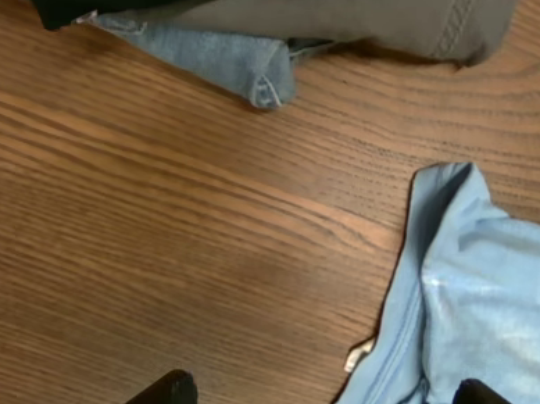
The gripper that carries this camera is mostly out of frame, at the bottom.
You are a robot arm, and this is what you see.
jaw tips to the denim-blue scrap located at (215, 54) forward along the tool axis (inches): 5.8
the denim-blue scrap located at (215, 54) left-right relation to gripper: left
